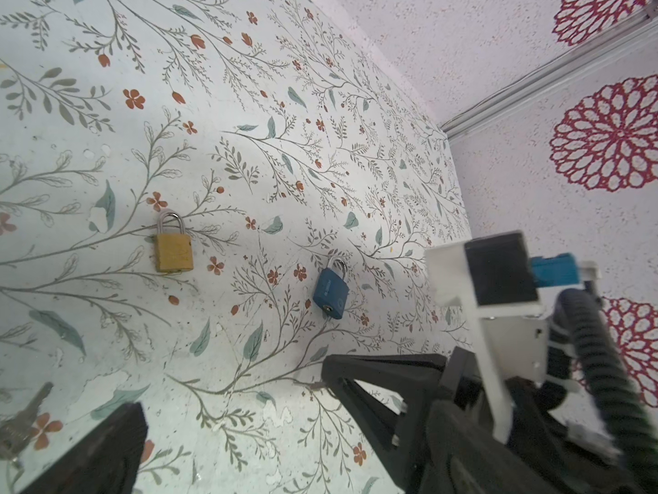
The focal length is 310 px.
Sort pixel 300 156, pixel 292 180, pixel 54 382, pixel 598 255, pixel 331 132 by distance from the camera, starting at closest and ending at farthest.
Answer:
pixel 54 382 → pixel 292 180 → pixel 300 156 → pixel 331 132 → pixel 598 255

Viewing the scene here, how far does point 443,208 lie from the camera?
0.664 metres

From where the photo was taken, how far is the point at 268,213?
0.291m

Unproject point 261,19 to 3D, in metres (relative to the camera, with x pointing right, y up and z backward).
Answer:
(-0.086, 0.267, -0.372)

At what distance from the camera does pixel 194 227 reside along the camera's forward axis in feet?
0.750

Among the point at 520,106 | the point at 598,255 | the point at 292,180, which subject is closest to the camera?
the point at 292,180

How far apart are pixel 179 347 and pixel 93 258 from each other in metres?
0.077

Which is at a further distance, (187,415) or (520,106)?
(520,106)

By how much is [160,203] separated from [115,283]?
64 mm

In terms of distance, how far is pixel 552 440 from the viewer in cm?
16.0

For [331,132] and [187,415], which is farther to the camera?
[331,132]

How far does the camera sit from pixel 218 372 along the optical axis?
21.4cm

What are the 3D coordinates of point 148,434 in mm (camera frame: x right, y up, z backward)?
(-109, -106, -171)

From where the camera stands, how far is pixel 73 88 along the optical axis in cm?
18.7

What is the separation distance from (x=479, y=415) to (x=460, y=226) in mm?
583

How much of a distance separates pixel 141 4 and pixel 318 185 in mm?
231

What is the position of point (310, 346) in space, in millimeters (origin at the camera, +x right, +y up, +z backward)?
(-20, -88, -288)

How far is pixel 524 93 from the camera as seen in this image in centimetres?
76.1

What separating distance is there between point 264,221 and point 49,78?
182 mm

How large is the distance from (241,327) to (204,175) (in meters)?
0.123

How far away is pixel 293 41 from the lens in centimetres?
41.2

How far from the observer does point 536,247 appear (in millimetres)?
714

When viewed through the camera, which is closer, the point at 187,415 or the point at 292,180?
the point at 187,415
